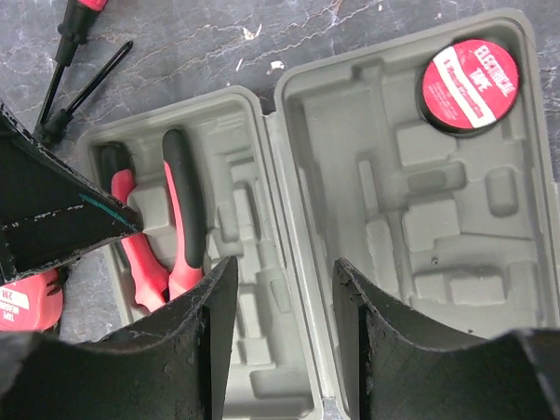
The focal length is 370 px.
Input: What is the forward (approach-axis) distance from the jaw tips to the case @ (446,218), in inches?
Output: 1.8 inches.
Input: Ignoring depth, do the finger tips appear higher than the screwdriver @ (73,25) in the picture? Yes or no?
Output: No.
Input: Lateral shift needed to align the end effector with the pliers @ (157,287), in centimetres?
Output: Left: 8.1 centimetres.
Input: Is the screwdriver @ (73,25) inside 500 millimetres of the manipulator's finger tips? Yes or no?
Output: Yes.
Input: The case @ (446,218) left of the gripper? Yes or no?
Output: No.
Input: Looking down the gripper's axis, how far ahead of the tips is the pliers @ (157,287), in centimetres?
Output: 3.5 centimetres.
